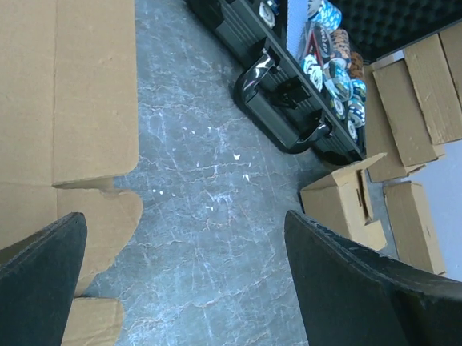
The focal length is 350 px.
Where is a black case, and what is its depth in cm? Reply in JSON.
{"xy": [395, 14], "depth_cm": 52.2}
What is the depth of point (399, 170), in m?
0.61
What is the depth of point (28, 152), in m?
0.20
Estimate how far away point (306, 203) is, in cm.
43.6
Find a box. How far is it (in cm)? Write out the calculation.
Pixel: (419, 152)
Opposite edges: (384, 67), (425, 163)
Size in pixels = sqrt((425 - 384)**2 + (163 - 67)**2) = 104 px
Real size ~ 17.8 cm
Distance from the camera = focal length * real size / size in pixels = 350 * 17.8 / 104 = 59.9 cm
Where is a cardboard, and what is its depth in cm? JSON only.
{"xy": [416, 243], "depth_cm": 63.4}
